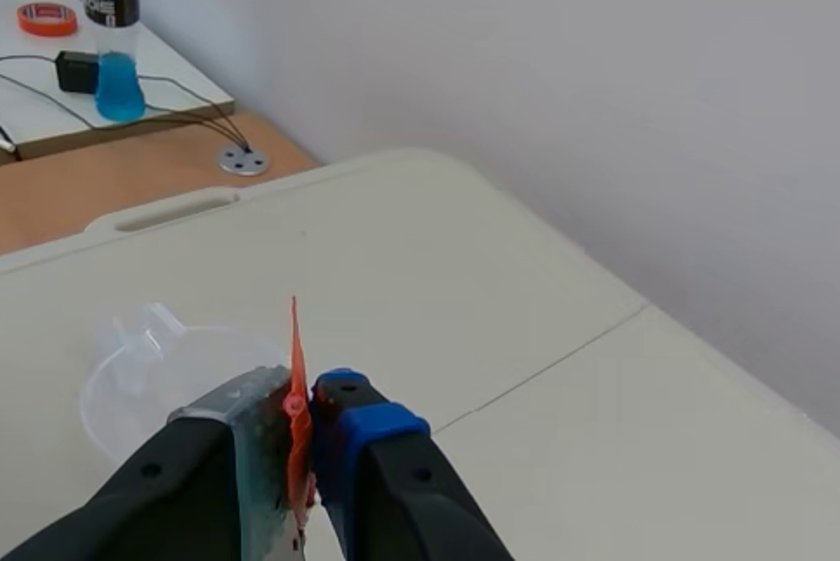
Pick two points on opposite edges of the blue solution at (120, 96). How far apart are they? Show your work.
Actual size ≈ 8.9 cm
Endpoints: (120, 54), (120, 120)
Apparent size = 120 - 54 = 66 px
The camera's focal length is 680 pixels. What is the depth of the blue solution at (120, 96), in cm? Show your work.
Distance from the camera = focal length · actual size / apparent size = 680 · 8.9 / 66 = 91.7 cm
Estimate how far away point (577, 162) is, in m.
0.700
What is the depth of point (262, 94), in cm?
106.2
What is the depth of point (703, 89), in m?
0.581
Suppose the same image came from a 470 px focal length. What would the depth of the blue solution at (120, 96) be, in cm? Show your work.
Distance from the camera = focal length · actual size / apparent size = 470 · 8.9 / 66 = 63.4 cm
